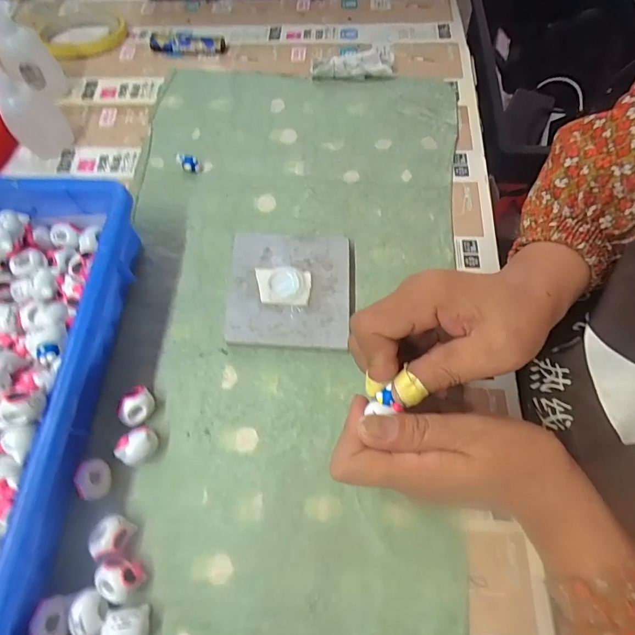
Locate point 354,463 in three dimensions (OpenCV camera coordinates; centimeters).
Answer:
(2.0, 8.0, 22.7)

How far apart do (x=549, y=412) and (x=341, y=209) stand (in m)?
0.228

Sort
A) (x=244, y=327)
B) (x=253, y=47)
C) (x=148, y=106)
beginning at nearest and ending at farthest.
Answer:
1. (x=244, y=327)
2. (x=148, y=106)
3. (x=253, y=47)

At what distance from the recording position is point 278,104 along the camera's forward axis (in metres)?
0.417

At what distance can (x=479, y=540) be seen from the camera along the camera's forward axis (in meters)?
0.269

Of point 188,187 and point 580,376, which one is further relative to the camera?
point 188,187

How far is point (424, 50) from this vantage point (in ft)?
1.461

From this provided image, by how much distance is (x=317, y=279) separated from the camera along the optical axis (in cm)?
33.5

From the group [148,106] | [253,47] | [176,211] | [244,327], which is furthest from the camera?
[253,47]

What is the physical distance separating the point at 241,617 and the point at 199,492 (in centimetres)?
7.9

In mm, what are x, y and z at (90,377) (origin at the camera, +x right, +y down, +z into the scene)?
(-167, 44, 303)

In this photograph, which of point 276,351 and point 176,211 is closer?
point 276,351

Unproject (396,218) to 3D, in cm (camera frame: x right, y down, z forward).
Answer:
(7.0, -8.8, 36.7)

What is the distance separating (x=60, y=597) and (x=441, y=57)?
22.25 inches

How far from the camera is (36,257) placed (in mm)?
325

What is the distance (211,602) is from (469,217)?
353 mm

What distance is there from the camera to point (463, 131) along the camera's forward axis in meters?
0.404

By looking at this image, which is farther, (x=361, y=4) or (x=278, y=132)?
(x=361, y=4)

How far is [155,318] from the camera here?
1.104 feet

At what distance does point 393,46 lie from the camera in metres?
0.447

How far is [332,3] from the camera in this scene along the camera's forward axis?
483mm

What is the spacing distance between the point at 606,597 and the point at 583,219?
210 millimetres

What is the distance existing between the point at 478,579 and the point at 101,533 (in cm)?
24.0
